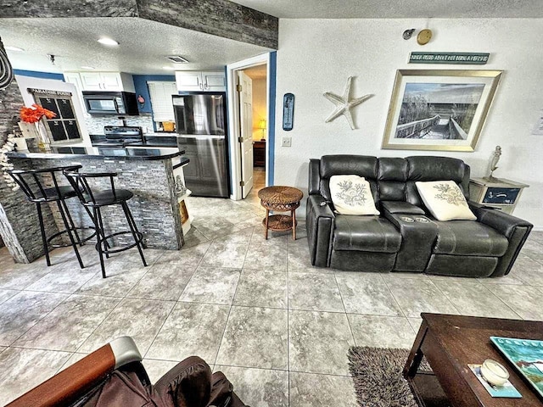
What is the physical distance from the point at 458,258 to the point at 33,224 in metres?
4.17

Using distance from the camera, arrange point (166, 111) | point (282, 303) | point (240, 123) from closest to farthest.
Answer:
point (282, 303), point (240, 123), point (166, 111)

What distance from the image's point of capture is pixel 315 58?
2.59 m

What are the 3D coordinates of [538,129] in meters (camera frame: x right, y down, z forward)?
(3.25, -0.91, 2.68)

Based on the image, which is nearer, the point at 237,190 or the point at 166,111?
the point at 237,190

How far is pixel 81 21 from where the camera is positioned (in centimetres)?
184

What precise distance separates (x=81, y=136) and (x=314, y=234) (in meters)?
3.99

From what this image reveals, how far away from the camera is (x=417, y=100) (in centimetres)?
266

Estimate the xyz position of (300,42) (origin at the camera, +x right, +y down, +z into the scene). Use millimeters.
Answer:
(340, -1866, 2551)

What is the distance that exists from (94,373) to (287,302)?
1382 millimetres

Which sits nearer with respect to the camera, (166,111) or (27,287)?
(27,287)

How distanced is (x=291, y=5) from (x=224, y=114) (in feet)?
5.84

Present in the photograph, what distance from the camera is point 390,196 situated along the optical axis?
259cm

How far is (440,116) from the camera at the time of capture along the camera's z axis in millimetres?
2711

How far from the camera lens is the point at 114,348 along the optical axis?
712mm

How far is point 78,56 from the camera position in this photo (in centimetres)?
302

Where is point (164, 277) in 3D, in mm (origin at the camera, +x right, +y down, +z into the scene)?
(-1004, 695, 2057)

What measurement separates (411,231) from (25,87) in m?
4.85

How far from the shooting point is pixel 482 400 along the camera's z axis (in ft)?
2.67

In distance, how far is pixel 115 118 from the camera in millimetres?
4887

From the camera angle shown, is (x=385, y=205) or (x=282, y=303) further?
(x=385, y=205)

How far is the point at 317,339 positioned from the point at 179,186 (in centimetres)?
208

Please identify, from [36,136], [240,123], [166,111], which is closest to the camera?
[36,136]
